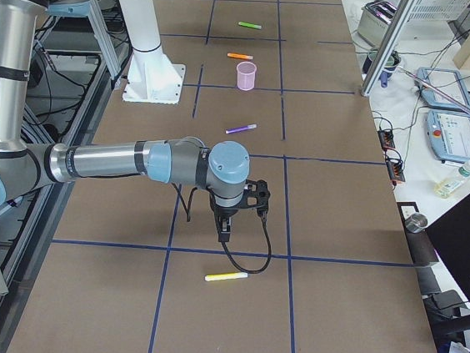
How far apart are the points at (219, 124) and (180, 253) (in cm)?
58.1
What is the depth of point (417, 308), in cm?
92.2
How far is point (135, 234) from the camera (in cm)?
105.5
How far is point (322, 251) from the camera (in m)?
1.02
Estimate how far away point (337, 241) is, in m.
1.04
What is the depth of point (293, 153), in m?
1.25
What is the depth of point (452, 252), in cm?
90.6
